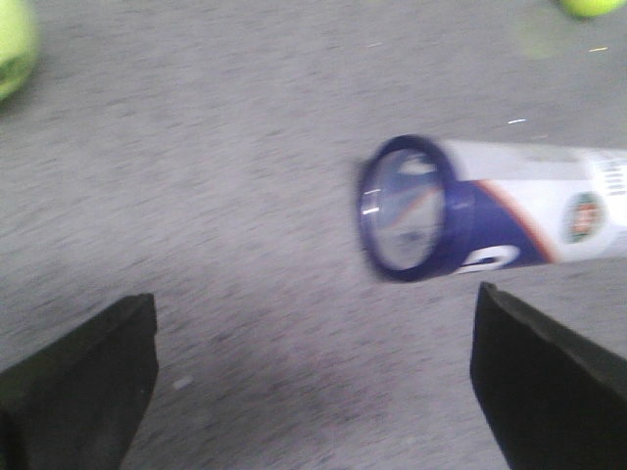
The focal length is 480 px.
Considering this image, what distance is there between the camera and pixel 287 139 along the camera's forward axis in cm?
29.6

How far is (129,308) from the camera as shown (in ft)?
0.31

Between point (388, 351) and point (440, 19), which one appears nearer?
point (388, 351)

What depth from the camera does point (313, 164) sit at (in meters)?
0.30

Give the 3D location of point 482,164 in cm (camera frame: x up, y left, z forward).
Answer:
(2.4, -8.2, 23.6)

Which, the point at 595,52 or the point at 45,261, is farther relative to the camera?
the point at 595,52

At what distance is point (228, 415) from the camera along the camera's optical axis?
217 mm

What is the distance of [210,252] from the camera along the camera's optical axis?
9.65 inches

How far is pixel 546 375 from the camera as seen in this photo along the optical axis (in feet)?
0.26

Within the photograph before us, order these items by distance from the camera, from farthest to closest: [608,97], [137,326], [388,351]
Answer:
[608,97] > [388,351] > [137,326]

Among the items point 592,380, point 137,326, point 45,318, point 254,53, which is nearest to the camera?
point 592,380

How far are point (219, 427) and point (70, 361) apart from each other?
15.8cm

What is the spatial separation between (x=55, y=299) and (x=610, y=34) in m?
0.60

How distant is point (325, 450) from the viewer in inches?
9.01

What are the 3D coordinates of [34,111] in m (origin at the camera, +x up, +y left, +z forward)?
(0.050, 0.138, 0.239)

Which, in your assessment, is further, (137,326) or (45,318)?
(45,318)

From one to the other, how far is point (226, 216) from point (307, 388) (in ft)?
0.32

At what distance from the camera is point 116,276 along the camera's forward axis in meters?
0.22

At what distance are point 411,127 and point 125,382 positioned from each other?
11.51 inches

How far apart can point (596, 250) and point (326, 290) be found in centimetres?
15.7

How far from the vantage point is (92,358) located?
7.8 centimetres

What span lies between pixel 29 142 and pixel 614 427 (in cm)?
25.0

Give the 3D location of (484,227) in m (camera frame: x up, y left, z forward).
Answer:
(-0.007, -0.081, 0.229)
